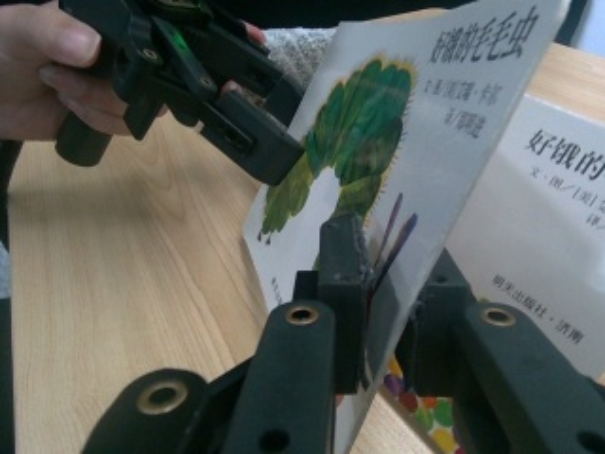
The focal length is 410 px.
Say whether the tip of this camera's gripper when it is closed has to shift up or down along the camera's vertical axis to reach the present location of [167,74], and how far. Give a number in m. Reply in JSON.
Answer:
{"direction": "up", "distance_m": 0.065}

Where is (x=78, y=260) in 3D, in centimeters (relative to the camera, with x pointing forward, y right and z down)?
(25.6, -13.2, 2.0)

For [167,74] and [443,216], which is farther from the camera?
[167,74]

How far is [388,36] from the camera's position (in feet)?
0.507

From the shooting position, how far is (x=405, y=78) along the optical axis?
11.9 cm

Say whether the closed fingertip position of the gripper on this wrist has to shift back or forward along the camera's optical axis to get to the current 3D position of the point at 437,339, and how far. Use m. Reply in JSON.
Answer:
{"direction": "back", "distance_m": 0.034}

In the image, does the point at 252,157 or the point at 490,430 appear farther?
the point at 252,157

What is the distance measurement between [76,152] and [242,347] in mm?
144

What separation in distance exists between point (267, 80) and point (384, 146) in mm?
140

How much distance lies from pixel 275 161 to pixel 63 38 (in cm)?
10.1

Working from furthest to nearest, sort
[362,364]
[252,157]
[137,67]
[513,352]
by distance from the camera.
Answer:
[252,157], [137,67], [362,364], [513,352]

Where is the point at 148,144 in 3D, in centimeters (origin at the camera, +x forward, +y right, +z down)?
(35.6, -12.8, -6.9)

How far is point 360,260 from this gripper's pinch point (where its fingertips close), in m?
0.023

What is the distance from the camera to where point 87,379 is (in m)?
0.195

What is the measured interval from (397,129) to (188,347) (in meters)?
0.148

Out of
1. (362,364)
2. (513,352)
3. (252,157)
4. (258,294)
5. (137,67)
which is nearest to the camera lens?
(513,352)

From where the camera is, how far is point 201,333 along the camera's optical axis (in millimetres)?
209

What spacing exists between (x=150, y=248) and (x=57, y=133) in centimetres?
8.1

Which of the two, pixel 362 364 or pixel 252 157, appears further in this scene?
pixel 252 157

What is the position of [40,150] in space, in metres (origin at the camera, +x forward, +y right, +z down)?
(0.363, -0.218, -0.064)

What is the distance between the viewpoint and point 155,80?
15.8 cm

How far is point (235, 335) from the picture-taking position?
8.09 inches

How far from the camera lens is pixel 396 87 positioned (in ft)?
0.412

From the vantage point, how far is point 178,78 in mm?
167

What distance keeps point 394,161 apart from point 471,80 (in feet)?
0.106

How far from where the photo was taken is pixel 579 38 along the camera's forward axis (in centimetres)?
132.6

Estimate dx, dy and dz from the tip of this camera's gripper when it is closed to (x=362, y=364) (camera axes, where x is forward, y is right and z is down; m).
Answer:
(-0.028, -0.007, 0.022)
